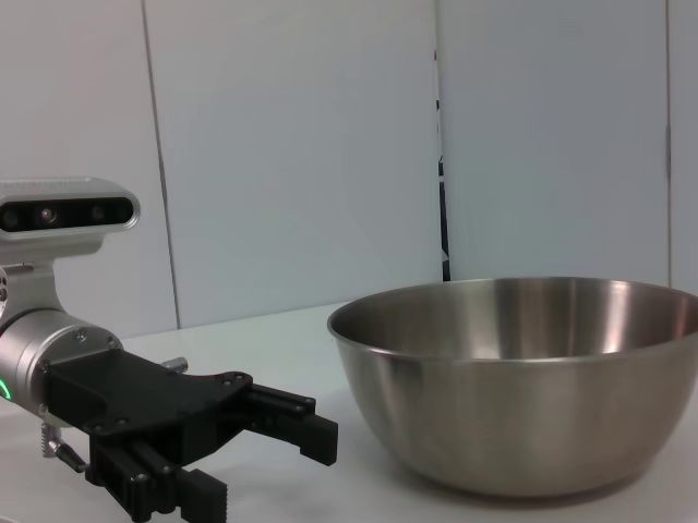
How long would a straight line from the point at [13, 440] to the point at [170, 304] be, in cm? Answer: 32.0 centimetres
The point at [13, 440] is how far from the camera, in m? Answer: 0.482 metres
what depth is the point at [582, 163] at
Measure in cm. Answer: 71.0 centimetres
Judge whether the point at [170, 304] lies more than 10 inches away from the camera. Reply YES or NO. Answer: YES
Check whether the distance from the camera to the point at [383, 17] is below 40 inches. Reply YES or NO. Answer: YES
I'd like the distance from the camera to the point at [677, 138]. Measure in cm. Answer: 61.3 centimetres
